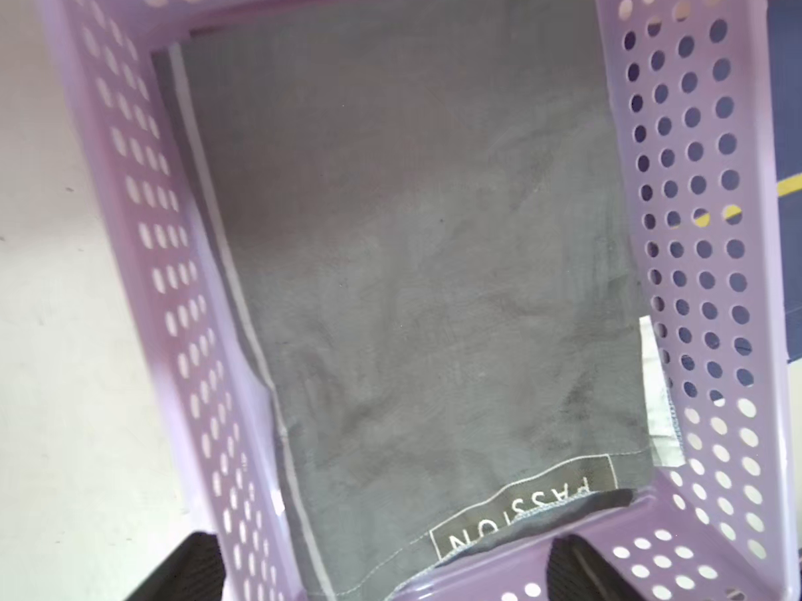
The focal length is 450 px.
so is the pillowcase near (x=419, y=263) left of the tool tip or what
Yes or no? No
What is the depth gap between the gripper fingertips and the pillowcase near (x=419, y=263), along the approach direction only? 13.3 cm
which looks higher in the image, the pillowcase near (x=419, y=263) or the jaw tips The pillowcase near (x=419, y=263)
